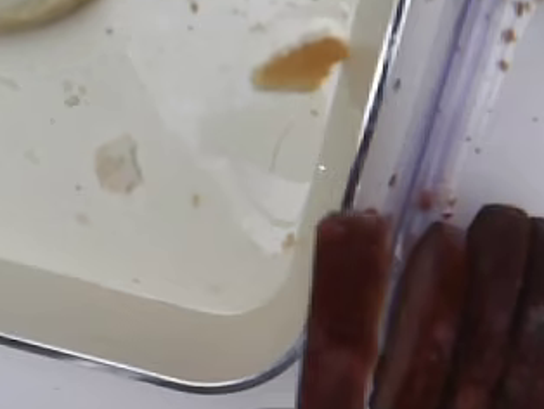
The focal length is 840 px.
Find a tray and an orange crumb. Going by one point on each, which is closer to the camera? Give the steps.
Tray: pixel (26, 264), depth ≈ 22.3 cm
Orange crumb: pixel (300, 64), depth ≈ 20.0 cm
Depths: 20.0 < 22.3
Closer: orange crumb
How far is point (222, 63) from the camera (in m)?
0.202
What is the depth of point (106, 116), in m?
0.208
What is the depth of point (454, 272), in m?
0.167
